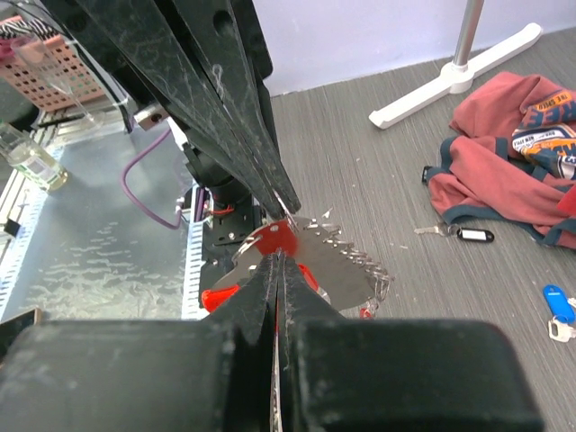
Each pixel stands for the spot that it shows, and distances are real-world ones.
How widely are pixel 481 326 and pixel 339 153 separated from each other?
0.61m

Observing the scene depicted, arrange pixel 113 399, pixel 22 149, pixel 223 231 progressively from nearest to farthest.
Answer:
1. pixel 113 399
2. pixel 223 231
3. pixel 22 149

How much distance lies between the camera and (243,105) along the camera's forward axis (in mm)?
139

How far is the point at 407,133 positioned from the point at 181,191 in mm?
422

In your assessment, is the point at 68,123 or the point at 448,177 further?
the point at 68,123

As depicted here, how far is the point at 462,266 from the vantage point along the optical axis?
0.47 meters

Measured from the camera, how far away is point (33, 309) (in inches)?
22.72

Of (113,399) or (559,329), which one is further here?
(559,329)

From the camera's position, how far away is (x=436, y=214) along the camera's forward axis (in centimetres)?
52.3

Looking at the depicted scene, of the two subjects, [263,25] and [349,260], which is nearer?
[349,260]

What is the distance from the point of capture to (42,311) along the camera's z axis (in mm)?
583

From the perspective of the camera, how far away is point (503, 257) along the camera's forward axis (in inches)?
18.37

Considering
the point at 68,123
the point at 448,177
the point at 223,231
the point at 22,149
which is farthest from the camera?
the point at 68,123

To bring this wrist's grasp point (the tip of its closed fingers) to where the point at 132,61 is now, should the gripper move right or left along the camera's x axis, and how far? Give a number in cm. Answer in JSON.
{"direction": "left", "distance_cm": 5.2}

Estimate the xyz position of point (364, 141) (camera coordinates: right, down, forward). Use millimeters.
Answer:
(146, -140, 630)

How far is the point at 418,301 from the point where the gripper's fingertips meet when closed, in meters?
0.37

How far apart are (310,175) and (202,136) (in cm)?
44.6

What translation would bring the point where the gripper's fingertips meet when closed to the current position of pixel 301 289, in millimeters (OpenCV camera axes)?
(7, 2, -47)

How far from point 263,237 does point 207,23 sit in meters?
0.09

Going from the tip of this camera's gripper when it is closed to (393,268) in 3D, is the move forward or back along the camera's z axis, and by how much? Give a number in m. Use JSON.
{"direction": "forward", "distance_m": 0.343}

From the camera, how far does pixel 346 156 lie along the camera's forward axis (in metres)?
0.62

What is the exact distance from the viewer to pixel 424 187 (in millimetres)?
551

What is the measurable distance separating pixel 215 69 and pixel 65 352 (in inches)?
4.80

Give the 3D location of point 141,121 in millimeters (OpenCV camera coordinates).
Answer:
(-75, -52, 187)

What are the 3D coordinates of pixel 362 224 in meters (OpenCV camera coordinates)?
(0.121, 0.007, 0.541)

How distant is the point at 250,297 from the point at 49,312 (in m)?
0.63

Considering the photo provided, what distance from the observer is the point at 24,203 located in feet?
2.44
